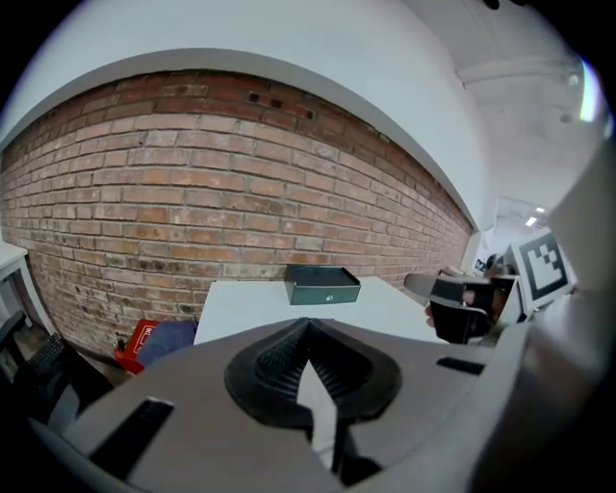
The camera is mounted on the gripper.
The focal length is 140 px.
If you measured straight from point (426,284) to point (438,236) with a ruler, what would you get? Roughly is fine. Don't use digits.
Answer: one hundred thirty-seven centimetres
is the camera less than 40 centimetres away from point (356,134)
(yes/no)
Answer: no
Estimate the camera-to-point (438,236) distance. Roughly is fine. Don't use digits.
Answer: one hundred three centimetres
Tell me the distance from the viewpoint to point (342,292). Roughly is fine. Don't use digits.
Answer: forty-six centimetres
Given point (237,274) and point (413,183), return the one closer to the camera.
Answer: point (237,274)
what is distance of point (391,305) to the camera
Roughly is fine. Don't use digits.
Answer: fifty-one centimetres
